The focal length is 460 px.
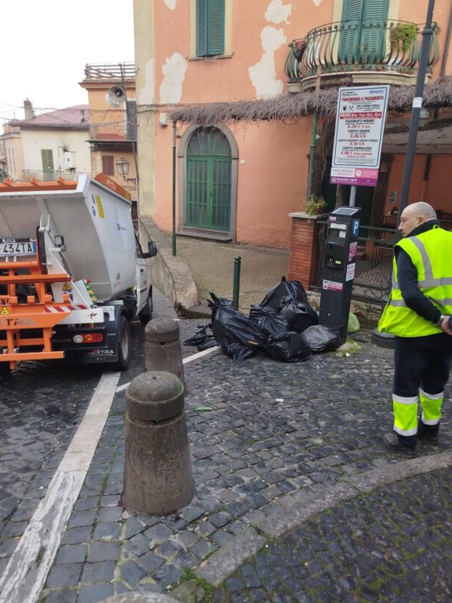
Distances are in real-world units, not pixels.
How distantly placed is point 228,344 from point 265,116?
5647 mm

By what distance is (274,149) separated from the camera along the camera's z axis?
12914 mm

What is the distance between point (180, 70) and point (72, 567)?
1452 cm

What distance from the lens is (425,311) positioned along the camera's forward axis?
3339mm

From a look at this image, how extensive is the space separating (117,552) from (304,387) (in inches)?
108

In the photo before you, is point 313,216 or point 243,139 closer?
point 313,216

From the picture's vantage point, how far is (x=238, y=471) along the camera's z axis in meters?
3.33

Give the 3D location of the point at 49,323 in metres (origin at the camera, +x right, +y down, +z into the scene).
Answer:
(-1.87, 0.23, 4.92)

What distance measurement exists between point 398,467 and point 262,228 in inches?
421

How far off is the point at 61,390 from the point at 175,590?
11.1 feet

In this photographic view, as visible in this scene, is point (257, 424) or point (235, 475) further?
point (257, 424)

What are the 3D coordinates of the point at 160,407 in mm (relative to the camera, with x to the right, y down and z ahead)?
(-392, 629, 2749)

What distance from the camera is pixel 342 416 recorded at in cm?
422

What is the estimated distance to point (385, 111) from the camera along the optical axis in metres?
5.77

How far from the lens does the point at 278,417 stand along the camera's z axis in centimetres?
416

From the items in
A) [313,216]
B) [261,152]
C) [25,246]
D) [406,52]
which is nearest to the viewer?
[25,246]

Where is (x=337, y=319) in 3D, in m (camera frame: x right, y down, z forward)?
(1.47, 0.24, 6.10)

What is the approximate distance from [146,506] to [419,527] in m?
1.69

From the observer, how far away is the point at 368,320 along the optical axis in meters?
6.98

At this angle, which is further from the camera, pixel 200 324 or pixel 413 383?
pixel 200 324

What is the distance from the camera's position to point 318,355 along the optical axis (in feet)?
19.2

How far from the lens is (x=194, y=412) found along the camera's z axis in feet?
14.1

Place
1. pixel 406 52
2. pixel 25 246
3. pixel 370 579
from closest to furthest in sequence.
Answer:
1. pixel 370 579
2. pixel 25 246
3. pixel 406 52
